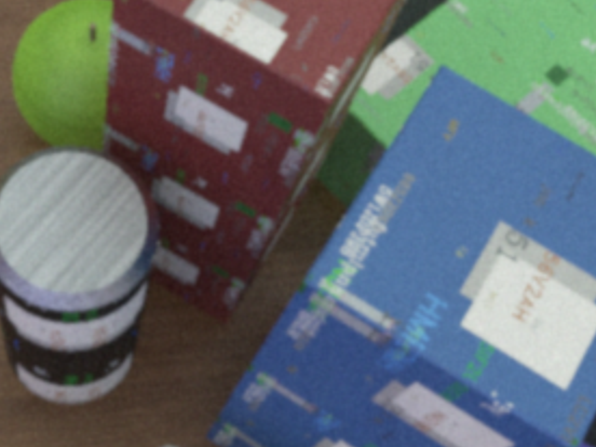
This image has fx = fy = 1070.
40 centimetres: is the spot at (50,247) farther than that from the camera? No
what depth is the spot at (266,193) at ~33.0 centimetres
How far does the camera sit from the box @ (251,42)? ~27.4 centimetres
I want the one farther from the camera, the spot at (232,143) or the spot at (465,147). The spot at (232,143)
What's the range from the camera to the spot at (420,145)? ~27.1 centimetres
